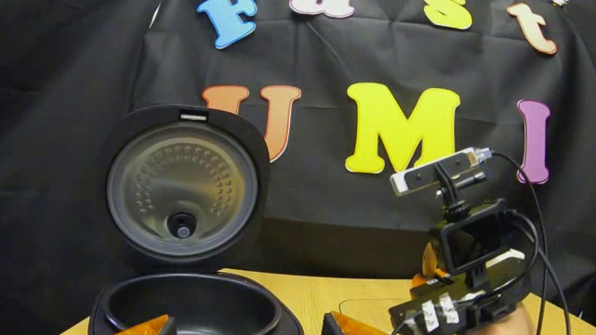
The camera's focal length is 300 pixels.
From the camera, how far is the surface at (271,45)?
90 centimeters.
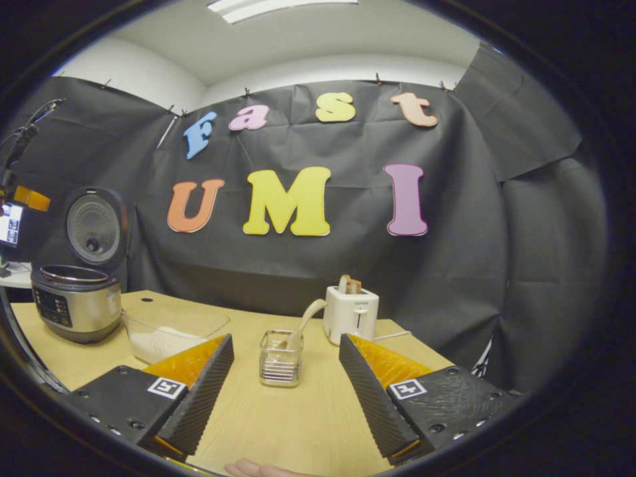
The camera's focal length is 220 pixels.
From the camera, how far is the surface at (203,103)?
126 centimeters.
